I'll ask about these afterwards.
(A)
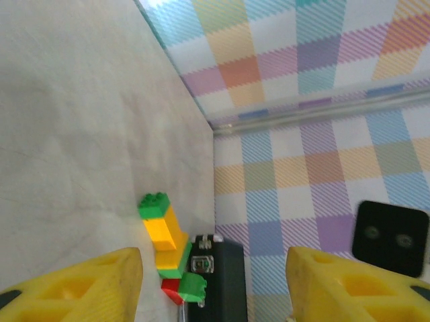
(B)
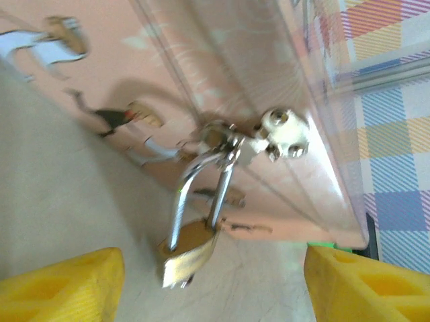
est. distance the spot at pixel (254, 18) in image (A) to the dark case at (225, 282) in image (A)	0.485 m.
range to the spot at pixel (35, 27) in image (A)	0.231 m.
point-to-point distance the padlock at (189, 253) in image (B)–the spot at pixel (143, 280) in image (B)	0.032 m.
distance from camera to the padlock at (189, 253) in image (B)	0.109 m.
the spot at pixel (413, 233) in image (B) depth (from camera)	0.573 m.
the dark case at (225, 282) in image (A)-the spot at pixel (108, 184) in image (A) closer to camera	The spot at pixel (108, 184) in image (A).
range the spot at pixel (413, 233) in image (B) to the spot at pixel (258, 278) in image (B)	0.538 m.
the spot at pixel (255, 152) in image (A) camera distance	0.793 m.
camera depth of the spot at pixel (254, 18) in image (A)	0.496 m.
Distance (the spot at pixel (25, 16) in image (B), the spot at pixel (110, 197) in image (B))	0.070 m.
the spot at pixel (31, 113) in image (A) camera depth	0.216 m.
